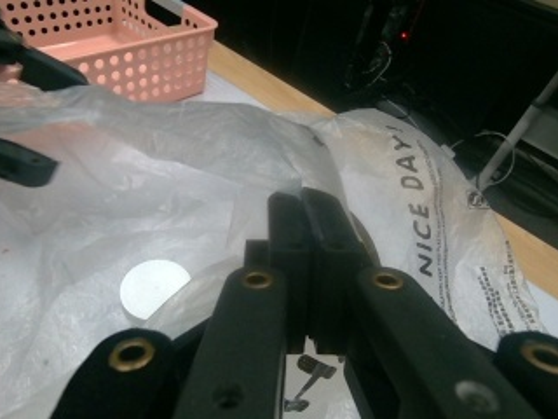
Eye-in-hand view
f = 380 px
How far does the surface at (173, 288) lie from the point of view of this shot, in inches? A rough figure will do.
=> 11 in
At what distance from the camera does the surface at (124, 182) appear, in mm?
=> 327 mm
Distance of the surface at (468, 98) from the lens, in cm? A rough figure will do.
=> 165 cm
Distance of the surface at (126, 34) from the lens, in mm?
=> 527 mm
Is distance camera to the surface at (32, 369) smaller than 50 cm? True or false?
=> true
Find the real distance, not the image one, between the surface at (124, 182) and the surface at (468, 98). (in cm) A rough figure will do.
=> 169 cm
